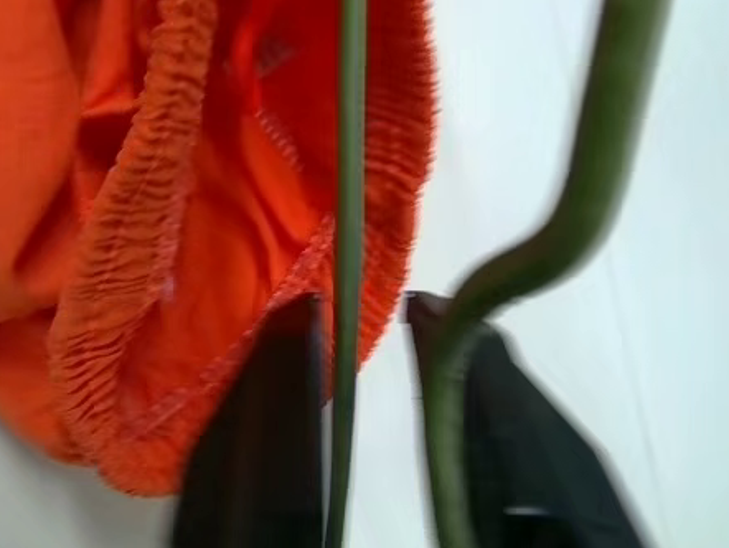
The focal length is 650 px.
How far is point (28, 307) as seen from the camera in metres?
0.13

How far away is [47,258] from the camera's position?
0.417 ft

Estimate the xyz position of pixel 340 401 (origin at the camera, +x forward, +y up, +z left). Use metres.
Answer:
(0.094, -0.018, 0.004)

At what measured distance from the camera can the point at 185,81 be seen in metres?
0.09

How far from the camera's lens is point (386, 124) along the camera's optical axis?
15.4cm

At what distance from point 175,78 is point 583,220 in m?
0.06

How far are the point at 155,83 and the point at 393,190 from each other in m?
0.08

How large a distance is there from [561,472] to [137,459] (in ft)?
0.26

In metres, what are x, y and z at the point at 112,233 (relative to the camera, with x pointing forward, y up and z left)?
(0.094, 0.006, 0.037)

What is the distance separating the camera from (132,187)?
0.09 metres

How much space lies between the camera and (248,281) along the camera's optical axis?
0.513 feet

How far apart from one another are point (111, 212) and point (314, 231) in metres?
0.08

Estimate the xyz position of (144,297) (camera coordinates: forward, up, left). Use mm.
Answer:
(107, -4, 37)

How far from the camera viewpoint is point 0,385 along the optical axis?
0.13 meters

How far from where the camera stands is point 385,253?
0.16 metres

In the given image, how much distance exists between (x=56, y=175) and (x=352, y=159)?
0.07 metres

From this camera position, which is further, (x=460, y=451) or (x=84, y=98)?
(x=84, y=98)

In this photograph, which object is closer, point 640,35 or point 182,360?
point 640,35

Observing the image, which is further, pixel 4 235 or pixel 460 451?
pixel 4 235

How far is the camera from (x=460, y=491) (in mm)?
69

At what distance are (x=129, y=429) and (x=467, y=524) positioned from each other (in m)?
0.07
